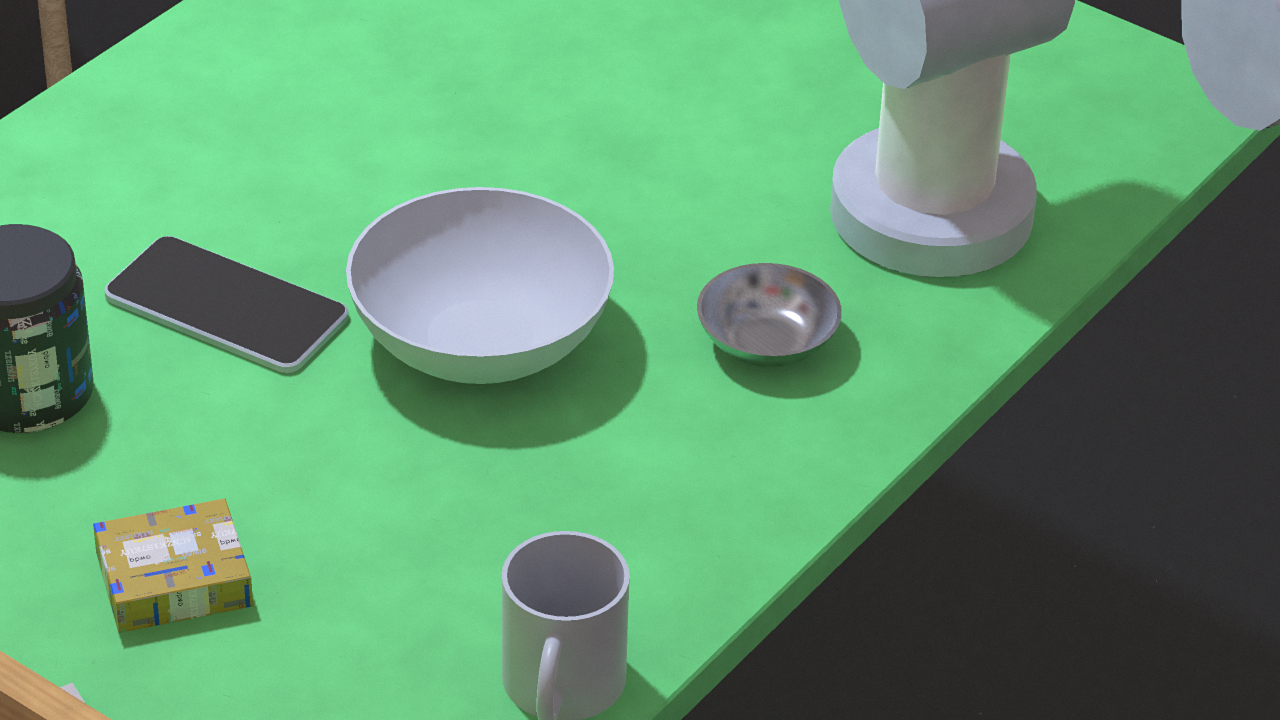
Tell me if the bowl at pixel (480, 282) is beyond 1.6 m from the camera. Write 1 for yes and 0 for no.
1
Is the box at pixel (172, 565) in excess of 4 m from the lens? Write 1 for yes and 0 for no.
0
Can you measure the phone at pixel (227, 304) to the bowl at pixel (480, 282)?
0.17 m
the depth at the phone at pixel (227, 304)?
2.27 m
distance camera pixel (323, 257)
2.32 m
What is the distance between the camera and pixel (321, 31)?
2.52 m
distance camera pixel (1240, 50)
2.04 m
